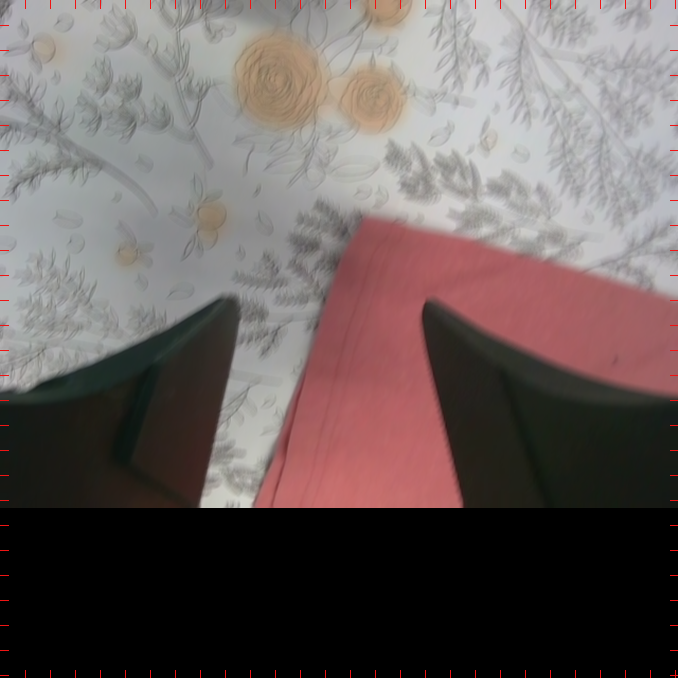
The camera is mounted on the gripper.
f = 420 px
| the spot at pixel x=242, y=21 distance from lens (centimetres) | 17.0 |
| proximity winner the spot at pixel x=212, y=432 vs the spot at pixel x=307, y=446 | spot at pixel x=212, y=432 |
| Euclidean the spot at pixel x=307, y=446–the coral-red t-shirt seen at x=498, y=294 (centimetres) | 12.4 |
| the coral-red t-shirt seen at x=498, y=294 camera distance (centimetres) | 20.4 |
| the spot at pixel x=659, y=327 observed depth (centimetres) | 21.5 |
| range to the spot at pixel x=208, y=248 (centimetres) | 19.0 |
